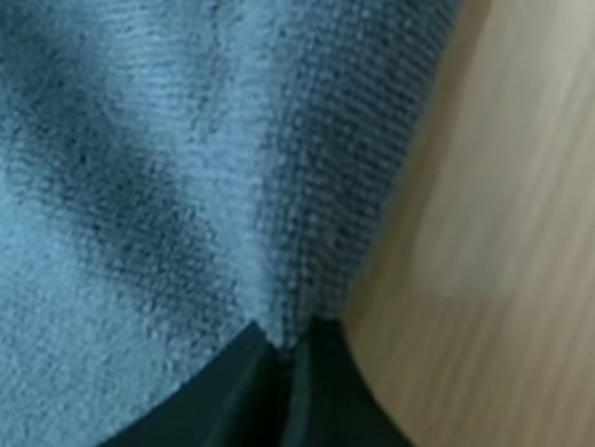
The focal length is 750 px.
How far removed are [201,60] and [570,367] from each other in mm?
90

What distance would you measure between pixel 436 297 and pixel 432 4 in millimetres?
54

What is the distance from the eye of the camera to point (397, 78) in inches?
5.08

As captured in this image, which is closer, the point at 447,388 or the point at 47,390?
the point at 447,388

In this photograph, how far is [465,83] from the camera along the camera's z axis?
0.450ft

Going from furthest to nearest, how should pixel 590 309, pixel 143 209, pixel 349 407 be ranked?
pixel 143 209 → pixel 590 309 → pixel 349 407

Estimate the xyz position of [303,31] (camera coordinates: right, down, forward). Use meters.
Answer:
(0.001, -0.034, 0.130)

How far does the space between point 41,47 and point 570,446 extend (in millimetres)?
137

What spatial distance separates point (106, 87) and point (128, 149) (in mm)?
16

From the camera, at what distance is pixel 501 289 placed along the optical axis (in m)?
0.13

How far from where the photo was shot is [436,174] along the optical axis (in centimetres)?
13.9

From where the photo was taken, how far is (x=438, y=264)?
138 mm

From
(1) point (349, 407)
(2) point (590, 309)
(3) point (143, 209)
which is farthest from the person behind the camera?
(3) point (143, 209)

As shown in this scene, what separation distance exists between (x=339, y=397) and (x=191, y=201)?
6.6cm

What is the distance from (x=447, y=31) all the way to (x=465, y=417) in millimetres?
70

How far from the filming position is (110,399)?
5.90 inches

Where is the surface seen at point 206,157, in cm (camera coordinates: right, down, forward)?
(-1.7, -1.3, 14.5)

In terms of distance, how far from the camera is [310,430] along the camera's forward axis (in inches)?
3.23

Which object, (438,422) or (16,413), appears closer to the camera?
(438,422)

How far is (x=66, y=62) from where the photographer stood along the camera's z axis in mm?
168

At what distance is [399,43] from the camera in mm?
128

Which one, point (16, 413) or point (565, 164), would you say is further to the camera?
point (16, 413)

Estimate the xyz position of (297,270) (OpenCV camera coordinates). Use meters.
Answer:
(0.000, 0.007, 0.120)
